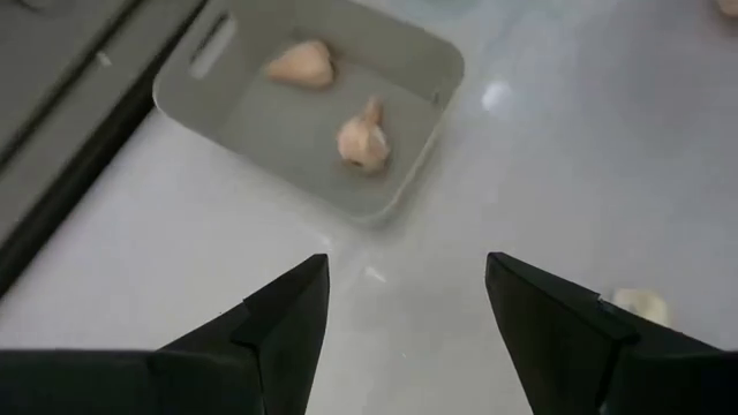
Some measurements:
Input: How far sideways must you move the gripper to be aligned with the garlic at (301, 68)?
A. 7 centimeters to the left B. 7 centimeters to the right
Output: A
Input: Distance from the jaw tips to the garlic at (301, 68) along the approach axis?
A. 16 centimeters B. 11 centimeters C. 24 centimeters
Output: C
